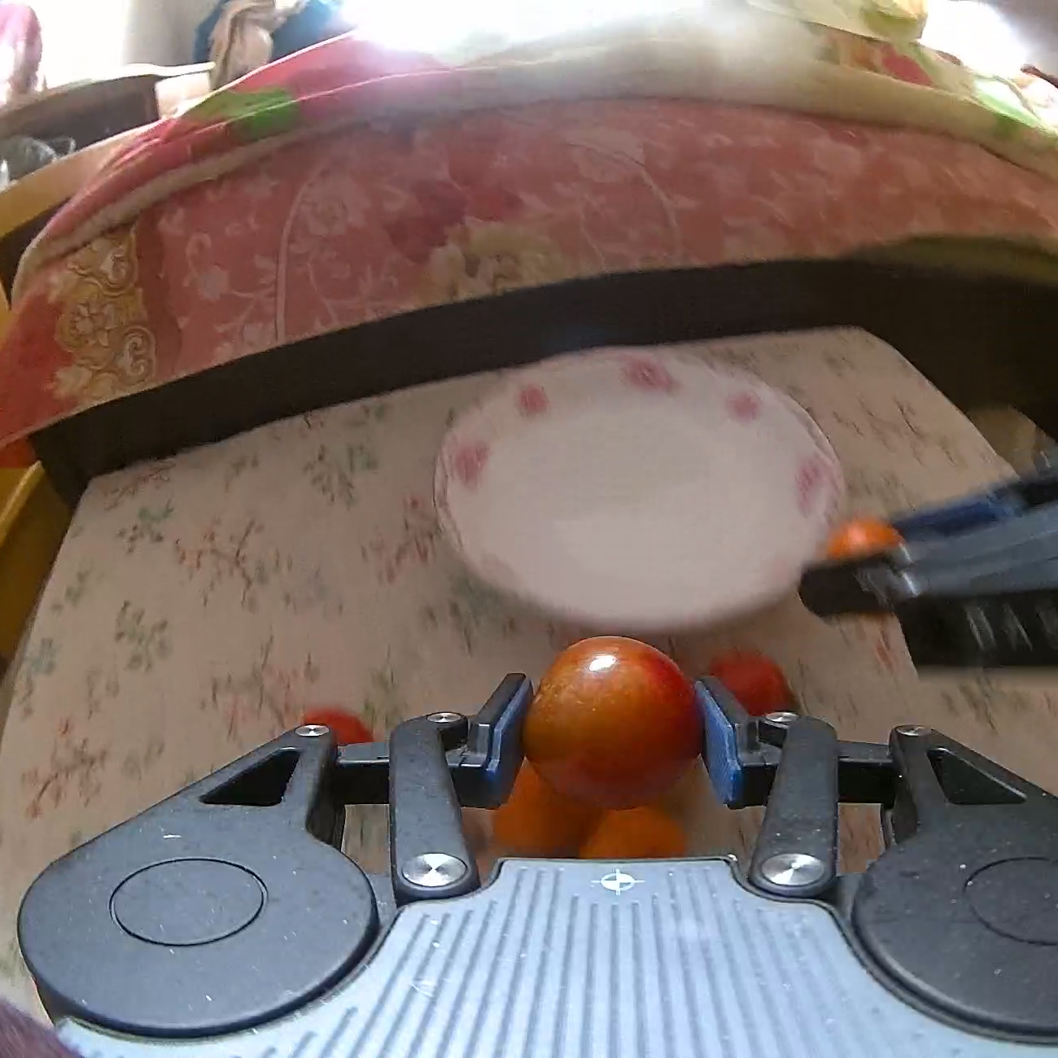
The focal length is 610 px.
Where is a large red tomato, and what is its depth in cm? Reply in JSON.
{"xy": [611, 729], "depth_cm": 12.2}
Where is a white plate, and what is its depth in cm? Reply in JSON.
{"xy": [625, 490], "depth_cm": 29.2}
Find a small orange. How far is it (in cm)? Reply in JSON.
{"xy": [634, 832], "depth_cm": 16.7}
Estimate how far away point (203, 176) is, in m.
0.245
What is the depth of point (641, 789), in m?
0.124
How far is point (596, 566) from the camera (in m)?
0.261
